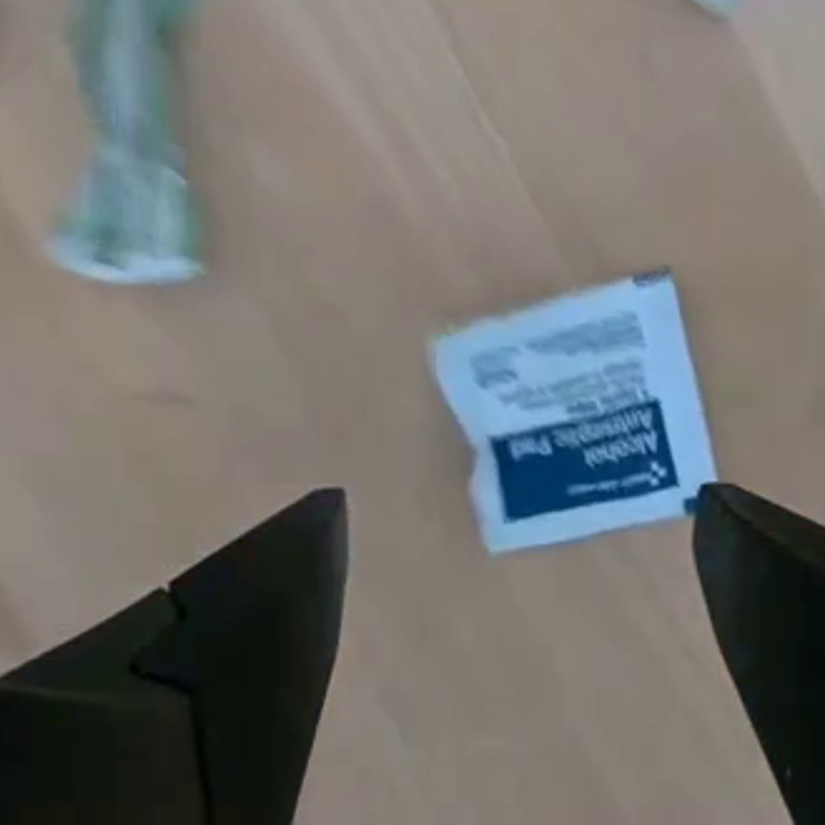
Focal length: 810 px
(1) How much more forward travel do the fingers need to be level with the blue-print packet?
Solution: 2.0 in along the approach axis.
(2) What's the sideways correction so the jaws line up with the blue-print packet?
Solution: That's 0.7 in to the right.
